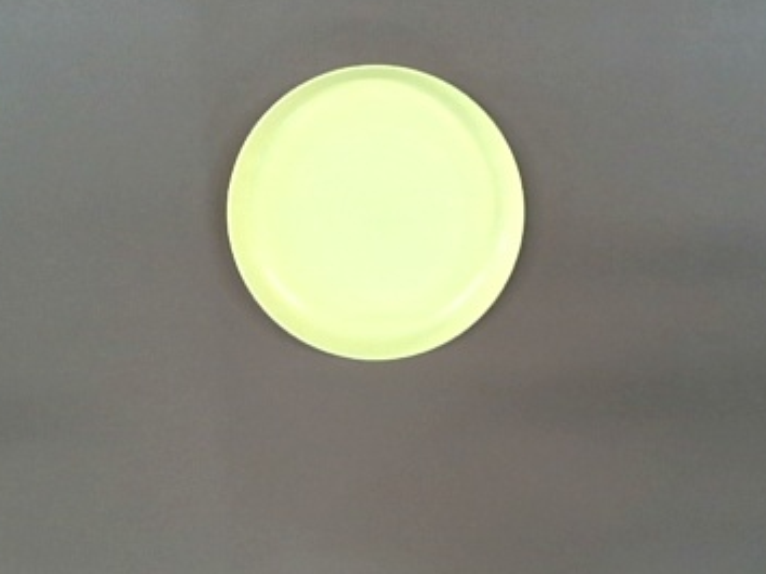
### Planning a pinch grasp on the yellow plate at <375, 189>: how wide is it?
7.3 inches

